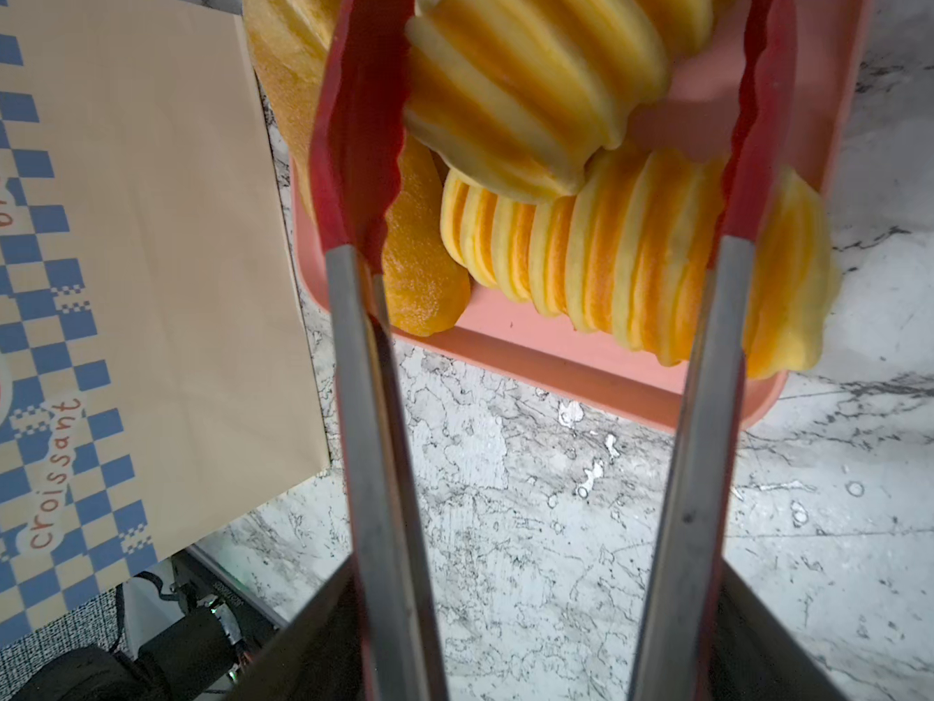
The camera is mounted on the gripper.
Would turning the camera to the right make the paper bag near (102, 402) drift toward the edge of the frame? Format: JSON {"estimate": "yes"}
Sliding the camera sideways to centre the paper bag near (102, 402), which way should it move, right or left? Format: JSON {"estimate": "left"}
